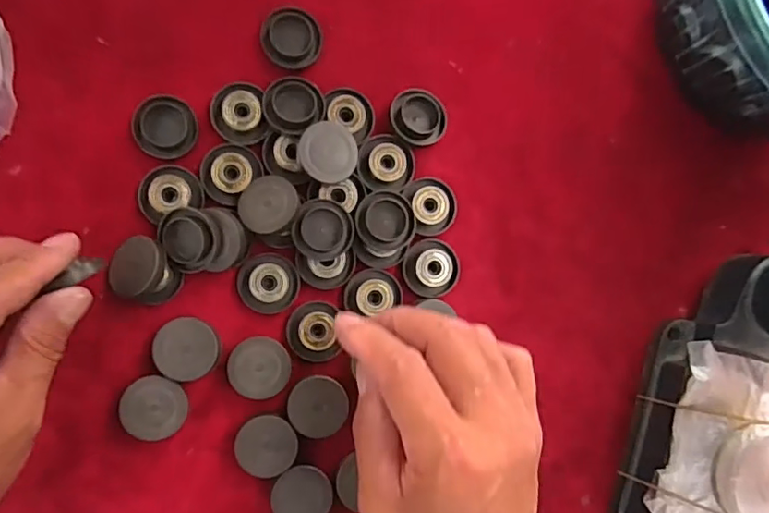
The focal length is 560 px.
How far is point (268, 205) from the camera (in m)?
0.297
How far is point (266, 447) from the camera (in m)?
0.298
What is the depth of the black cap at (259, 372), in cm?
30.6
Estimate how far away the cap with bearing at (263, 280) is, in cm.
31.0
